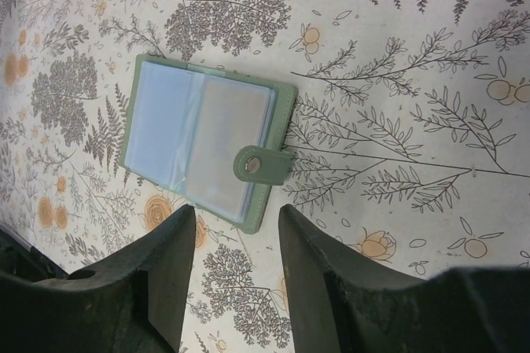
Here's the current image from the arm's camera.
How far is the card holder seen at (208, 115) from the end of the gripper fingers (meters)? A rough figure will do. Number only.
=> 0.12
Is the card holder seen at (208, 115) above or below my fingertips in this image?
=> above
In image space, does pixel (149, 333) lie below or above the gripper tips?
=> below
